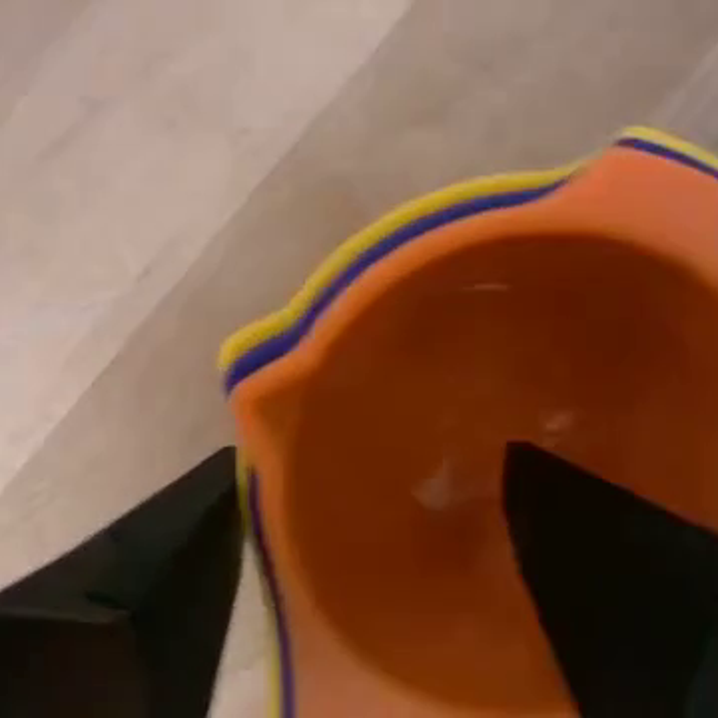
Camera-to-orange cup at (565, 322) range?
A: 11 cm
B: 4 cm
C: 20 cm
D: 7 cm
A: 11 cm
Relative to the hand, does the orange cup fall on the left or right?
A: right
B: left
A: right
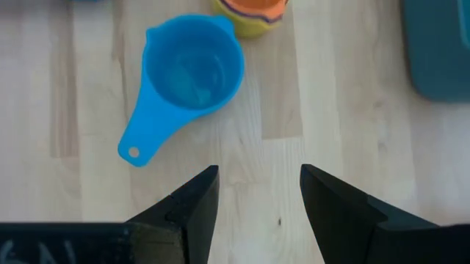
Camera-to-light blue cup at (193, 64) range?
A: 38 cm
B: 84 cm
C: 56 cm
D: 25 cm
D: 25 cm
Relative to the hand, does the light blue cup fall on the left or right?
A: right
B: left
B: left
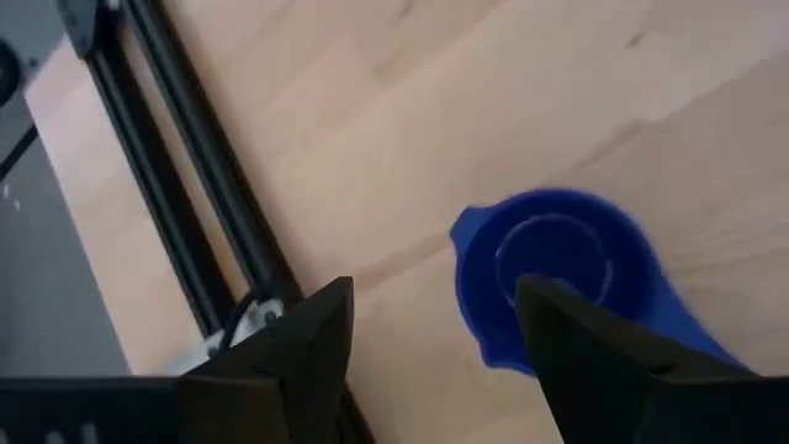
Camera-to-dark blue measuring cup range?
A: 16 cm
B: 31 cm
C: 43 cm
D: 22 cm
A: 16 cm
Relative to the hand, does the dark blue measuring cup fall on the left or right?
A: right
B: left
A: right
